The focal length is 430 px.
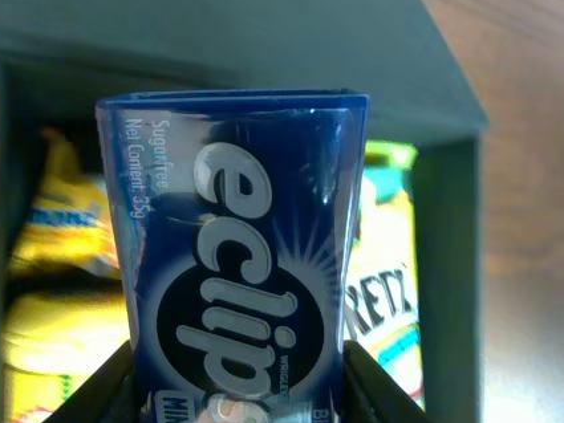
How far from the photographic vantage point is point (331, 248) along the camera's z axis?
6.9cm

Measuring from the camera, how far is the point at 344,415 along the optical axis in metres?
0.09

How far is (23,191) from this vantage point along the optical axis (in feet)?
0.48

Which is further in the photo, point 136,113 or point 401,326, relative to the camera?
point 401,326

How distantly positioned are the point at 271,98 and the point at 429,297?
184 mm

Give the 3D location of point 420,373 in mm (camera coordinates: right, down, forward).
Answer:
(63, 75, 206)

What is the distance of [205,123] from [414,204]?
182 mm

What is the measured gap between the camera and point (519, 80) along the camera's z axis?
0.36 m

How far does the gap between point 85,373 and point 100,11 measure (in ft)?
0.37

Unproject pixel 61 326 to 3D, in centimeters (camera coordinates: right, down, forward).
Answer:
(-7.1, 3.7, 13.1)

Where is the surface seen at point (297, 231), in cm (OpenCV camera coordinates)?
(0.2, 0.3, 6.7)

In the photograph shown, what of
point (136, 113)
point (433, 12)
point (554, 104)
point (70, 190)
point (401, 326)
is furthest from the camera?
point (554, 104)

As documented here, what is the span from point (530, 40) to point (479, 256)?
25.2 centimetres

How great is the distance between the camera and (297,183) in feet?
0.21

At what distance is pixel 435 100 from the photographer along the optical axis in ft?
0.62

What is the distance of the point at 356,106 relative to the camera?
6.4 cm

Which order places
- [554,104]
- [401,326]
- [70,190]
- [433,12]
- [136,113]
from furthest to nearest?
[554,104] > [433,12] > [401,326] > [70,190] > [136,113]

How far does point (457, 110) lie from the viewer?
19.5 centimetres

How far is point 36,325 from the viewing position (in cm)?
13.1

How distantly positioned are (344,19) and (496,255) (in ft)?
0.76

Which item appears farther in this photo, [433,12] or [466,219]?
[433,12]

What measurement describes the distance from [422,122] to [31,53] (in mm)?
146

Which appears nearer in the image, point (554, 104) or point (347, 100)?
point (347, 100)
